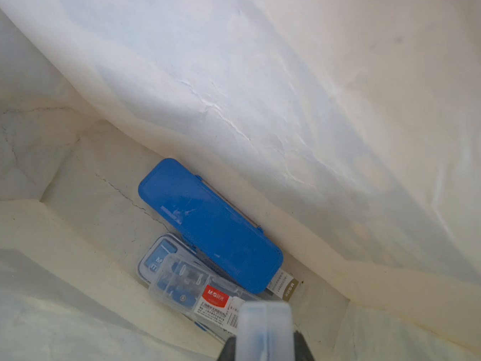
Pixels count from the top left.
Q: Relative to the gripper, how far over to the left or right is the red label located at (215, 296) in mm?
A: 46 left
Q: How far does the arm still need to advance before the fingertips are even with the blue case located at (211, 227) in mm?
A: 140
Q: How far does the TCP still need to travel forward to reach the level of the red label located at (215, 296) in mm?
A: 101
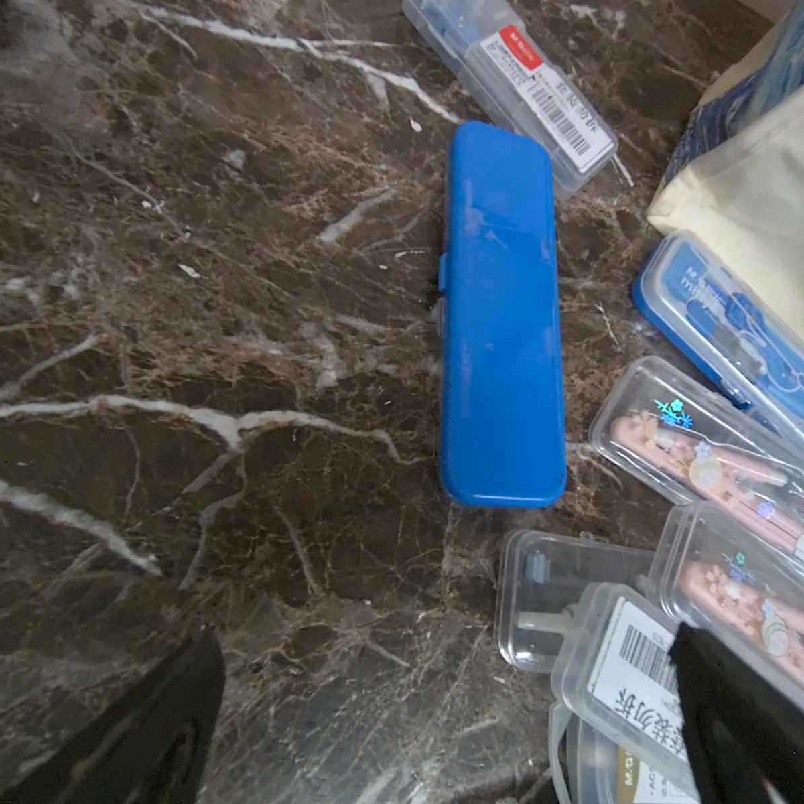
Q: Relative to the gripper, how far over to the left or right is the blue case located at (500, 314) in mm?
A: 22 right
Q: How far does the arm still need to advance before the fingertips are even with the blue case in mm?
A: 119
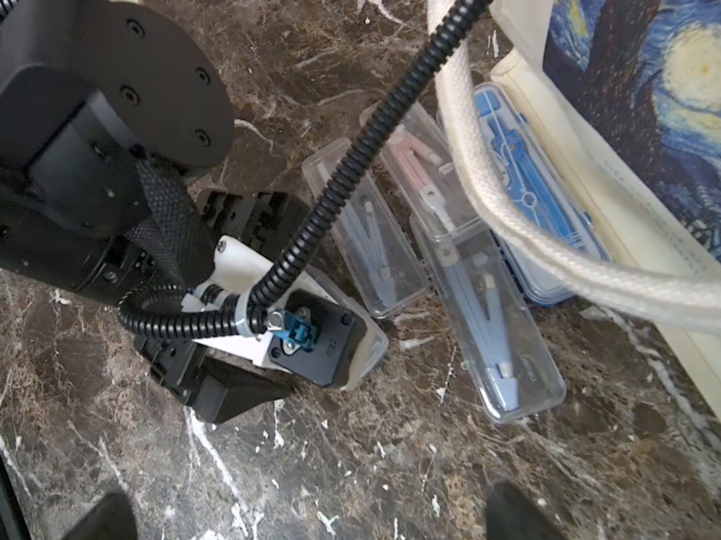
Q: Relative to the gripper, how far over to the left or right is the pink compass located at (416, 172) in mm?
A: 73 right
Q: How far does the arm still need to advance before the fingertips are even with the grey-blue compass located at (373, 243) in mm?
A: 231
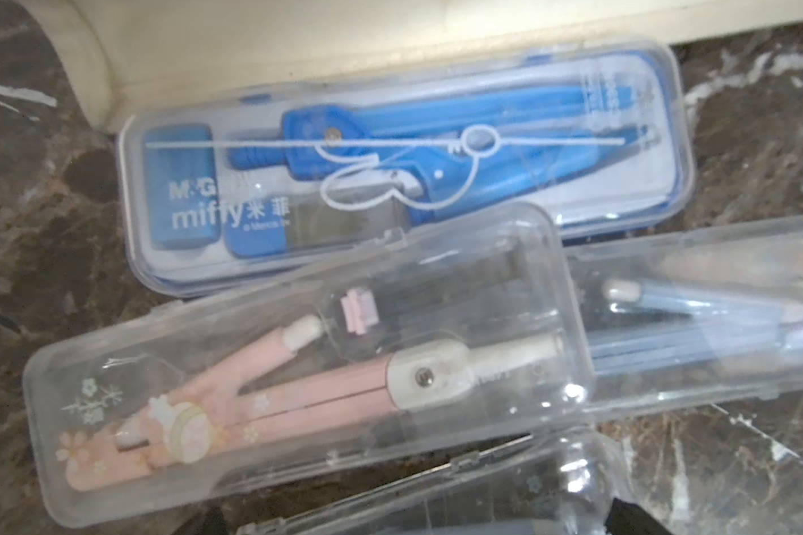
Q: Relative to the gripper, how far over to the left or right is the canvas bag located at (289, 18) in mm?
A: 33 left
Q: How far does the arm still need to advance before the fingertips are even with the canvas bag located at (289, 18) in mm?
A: 58
